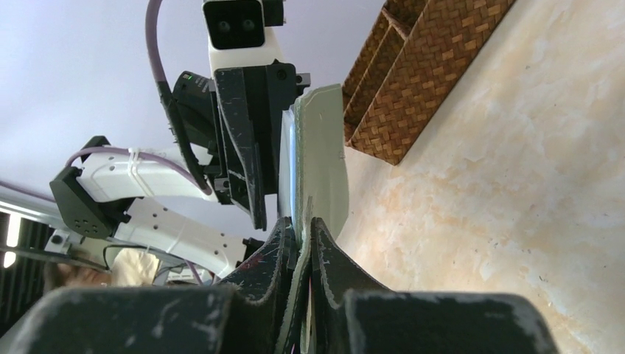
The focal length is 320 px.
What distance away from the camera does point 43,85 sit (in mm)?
714

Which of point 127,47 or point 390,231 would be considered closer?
point 390,231

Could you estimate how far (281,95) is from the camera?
231mm

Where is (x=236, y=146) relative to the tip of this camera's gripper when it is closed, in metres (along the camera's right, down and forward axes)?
(-0.049, -0.043, 0.073)

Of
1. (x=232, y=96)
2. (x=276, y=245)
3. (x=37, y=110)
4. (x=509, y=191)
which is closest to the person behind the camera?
(x=276, y=245)

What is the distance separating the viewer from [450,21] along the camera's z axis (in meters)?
0.33

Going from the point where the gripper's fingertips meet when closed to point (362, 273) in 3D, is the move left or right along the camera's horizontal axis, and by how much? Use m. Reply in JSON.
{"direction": "right", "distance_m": 0.017}

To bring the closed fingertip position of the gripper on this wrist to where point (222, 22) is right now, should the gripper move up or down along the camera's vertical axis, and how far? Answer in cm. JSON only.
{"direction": "up", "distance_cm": 13.3}

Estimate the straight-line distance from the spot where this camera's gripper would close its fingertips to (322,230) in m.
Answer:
0.03

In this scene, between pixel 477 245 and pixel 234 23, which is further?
pixel 477 245

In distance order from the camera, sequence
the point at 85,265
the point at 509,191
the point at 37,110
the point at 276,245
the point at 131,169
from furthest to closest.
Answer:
the point at 85,265, the point at 37,110, the point at 131,169, the point at 509,191, the point at 276,245

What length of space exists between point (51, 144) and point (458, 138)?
2.963 feet

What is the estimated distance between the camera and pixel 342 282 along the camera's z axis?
75 millimetres

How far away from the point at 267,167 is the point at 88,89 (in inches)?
27.64

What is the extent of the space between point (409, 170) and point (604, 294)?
0.25 meters

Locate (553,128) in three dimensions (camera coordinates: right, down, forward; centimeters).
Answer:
(17.4, -3.7, 22.8)

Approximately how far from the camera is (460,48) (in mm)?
342

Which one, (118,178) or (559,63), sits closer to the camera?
(559,63)

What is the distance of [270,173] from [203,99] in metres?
0.12

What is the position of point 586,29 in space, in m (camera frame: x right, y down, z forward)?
(0.199, -0.109, 0.229)

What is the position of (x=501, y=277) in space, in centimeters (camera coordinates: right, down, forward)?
(13.6, 7.1, 22.7)

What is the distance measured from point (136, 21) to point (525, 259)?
2.616 feet

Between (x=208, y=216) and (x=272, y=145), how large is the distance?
696mm

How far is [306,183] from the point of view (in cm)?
14.4

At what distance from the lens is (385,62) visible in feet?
1.46

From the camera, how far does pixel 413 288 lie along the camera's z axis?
0.32 m

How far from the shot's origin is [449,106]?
0.36 meters
